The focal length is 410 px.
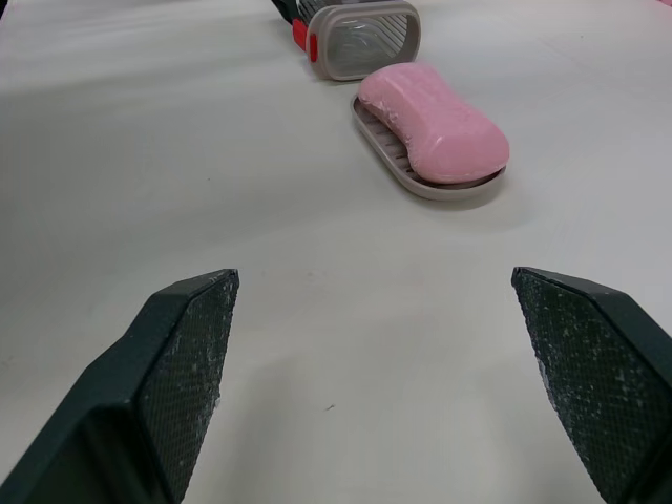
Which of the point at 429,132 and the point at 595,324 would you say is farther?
the point at 429,132

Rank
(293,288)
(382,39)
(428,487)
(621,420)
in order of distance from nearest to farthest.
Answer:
1. (621,420)
2. (428,487)
3. (293,288)
4. (382,39)

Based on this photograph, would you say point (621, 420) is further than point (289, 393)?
No

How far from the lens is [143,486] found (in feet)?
0.201

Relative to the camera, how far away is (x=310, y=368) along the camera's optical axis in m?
0.131

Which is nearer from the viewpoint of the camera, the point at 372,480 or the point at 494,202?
the point at 372,480

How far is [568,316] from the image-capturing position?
0.260 ft

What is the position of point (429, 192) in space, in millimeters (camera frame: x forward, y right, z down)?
(191, 43, -28)

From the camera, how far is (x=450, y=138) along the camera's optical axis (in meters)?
0.189

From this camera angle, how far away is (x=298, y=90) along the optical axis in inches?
10.73

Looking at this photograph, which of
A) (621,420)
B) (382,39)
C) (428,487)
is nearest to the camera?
(621,420)

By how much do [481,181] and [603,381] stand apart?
143 millimetres

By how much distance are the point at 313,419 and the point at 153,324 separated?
0.068 m

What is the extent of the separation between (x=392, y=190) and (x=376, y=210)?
1.7 centimetres

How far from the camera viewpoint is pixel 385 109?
22.4 centimetres

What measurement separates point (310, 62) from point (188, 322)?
0.255 m

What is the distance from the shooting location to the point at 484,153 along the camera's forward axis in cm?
18.9

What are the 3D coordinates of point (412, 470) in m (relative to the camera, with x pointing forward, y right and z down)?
(0.112, 0.020, 0.059)

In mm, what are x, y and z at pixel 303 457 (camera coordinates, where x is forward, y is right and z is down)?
(113, -10, 56)

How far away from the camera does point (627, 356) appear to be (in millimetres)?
63

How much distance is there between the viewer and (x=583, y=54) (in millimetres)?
309

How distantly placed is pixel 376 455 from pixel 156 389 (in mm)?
75

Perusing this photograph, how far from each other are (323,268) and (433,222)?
0.057 metres
